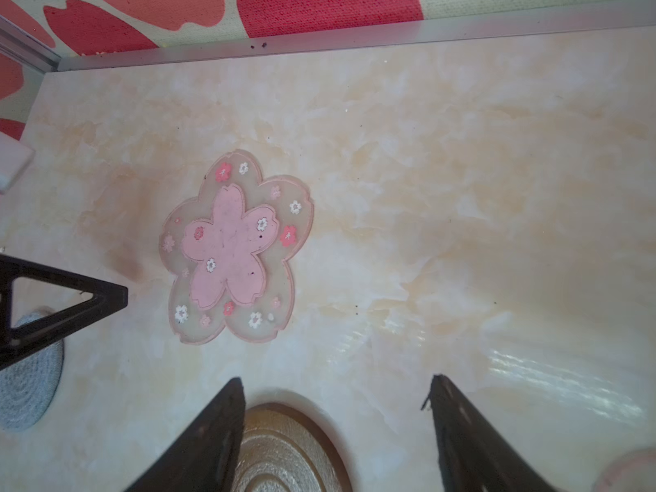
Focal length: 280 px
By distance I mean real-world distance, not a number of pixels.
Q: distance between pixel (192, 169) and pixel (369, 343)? Around 22.2 cm, point to point.
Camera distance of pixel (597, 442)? The depth is 13.2 cm.
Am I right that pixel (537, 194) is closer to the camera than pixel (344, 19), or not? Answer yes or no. Yes.
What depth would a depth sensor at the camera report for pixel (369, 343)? 17.9 cm.
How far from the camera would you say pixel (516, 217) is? Estimated at 16.0 cm.
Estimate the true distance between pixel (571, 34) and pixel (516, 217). Estimated: 11.7 cm.
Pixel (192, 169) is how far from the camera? 26.8 cm from the camera.
